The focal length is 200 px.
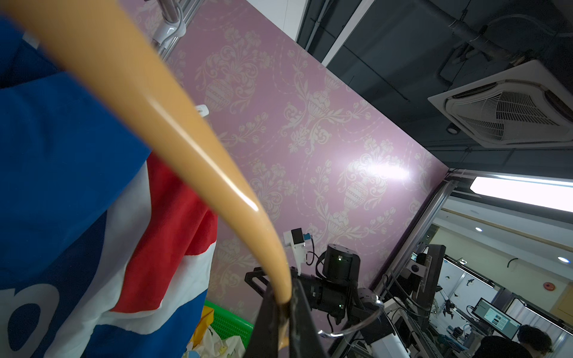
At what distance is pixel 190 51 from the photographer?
60.6 centimetres

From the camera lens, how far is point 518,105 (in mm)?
1700

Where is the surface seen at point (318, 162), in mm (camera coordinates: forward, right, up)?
(690, 116, 44)

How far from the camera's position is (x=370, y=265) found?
0.753 meters

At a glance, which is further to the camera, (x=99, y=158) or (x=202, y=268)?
(x=202, y=268)

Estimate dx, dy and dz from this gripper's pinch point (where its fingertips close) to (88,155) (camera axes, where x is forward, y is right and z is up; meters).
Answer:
(0.076, -0.167, 0.067)

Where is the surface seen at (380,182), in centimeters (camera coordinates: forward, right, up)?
(72.2, 34.5, -2.3)

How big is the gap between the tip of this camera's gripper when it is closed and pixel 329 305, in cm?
37.2

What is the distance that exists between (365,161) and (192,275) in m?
0.629

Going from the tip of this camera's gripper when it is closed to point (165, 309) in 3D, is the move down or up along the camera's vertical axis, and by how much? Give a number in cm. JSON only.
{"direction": "down", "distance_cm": 9.7}

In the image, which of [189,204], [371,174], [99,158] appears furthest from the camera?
[371,174]

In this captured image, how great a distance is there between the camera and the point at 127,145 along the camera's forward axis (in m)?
0.186

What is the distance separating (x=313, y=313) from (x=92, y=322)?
71.7cm

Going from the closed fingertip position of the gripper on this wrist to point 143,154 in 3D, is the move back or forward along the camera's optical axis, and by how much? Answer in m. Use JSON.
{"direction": "forward", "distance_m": 0.104}

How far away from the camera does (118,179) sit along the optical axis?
19.0 cm

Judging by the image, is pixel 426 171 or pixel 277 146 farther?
pixel 426 171

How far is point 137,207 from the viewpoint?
21.4cm

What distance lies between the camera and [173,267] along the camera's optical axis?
0.717 ft

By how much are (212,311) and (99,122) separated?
626 millimetres

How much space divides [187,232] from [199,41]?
60.1 cm

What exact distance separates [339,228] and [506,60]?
2.082 metres

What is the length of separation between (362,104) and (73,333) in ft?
2.537

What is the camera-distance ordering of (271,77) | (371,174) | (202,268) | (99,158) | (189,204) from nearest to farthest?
(99,158) < (189,204) < (202,268) < (271,77) < (371,174)

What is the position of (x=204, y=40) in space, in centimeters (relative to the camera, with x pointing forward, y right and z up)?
(60.8, -24.1, 38.5)

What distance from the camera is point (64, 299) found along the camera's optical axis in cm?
21.6

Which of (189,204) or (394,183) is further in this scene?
(394,183)

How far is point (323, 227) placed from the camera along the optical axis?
28.22 inches
